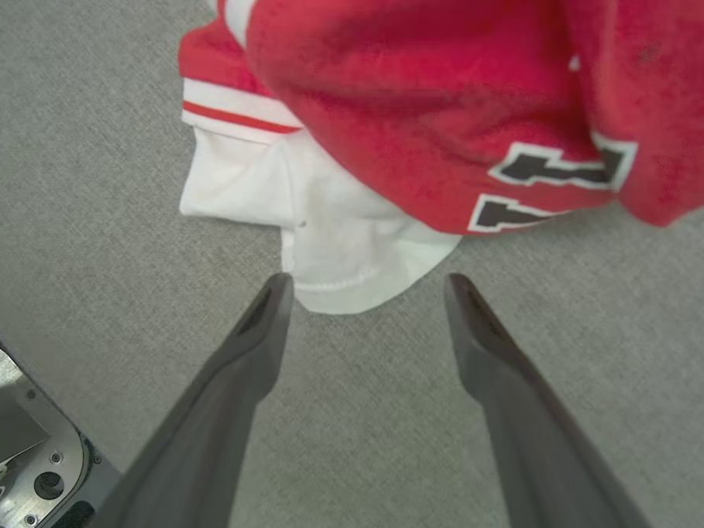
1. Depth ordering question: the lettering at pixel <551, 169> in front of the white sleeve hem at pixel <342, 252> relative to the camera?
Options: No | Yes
Yes
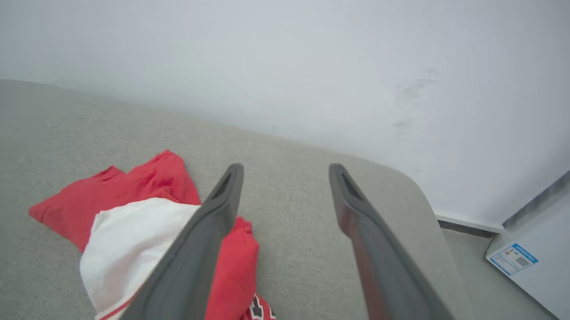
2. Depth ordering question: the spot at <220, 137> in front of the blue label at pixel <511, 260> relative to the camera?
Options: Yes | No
Yes
